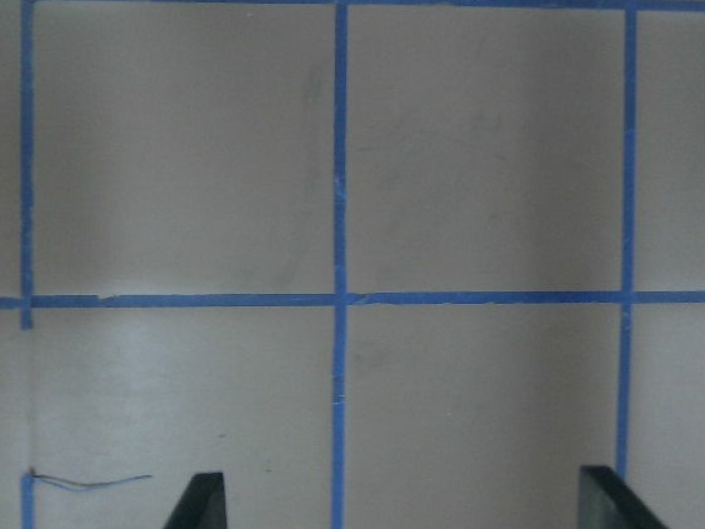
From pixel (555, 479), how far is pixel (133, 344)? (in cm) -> 36.3 centimeters
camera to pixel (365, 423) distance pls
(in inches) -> 18.6 inches
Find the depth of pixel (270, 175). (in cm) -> 46.4 centimeters
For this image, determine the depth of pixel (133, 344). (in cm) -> 46.1 centimeters
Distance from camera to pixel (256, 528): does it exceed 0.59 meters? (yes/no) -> no
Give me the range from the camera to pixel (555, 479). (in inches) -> 19.0 inches
